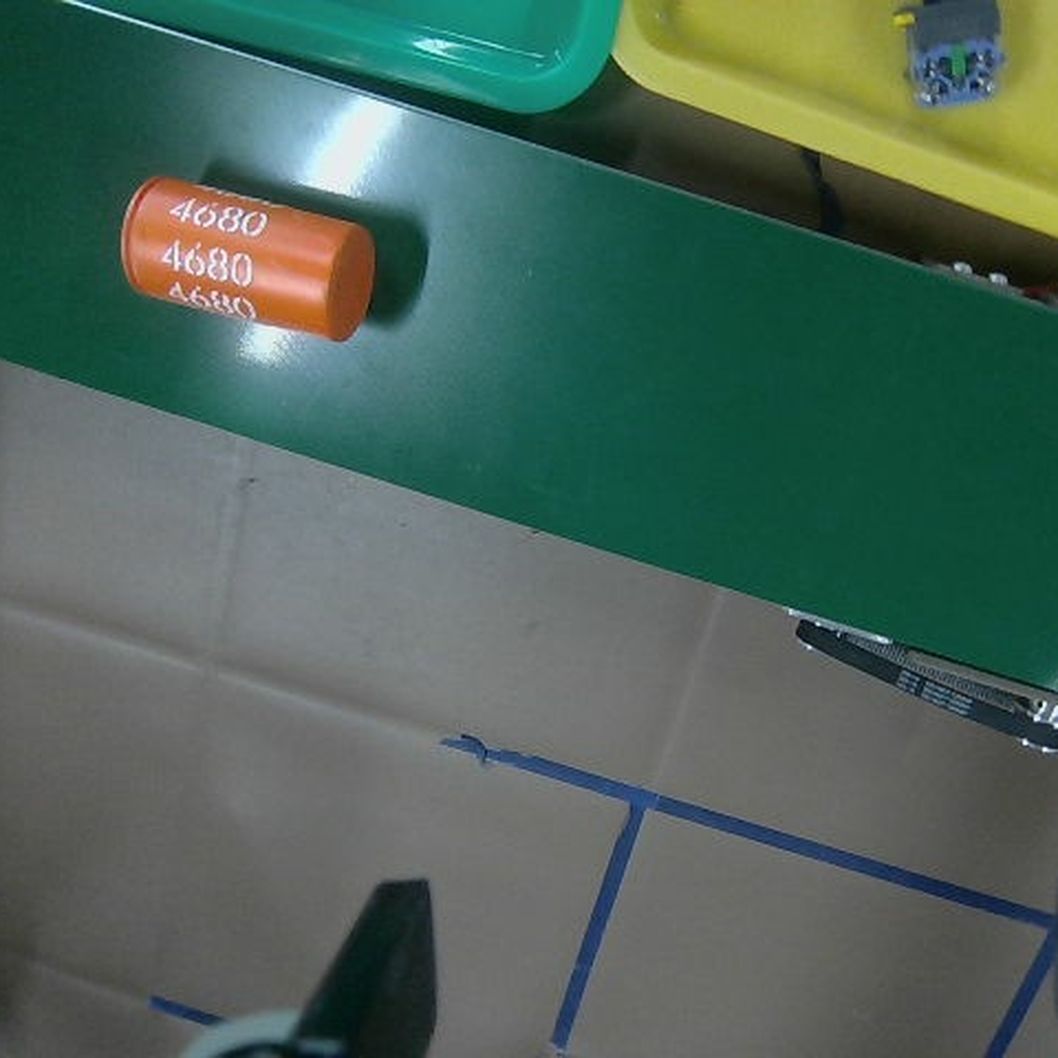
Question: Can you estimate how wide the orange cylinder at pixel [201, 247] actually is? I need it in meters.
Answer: The real-world width of the orange cylinder at pixel [201, 247] is close to 0.044m.

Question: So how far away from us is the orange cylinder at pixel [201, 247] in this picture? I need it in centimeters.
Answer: From the lens, the orange cylinder at pixel [201, 247] is about 37.9cm away.

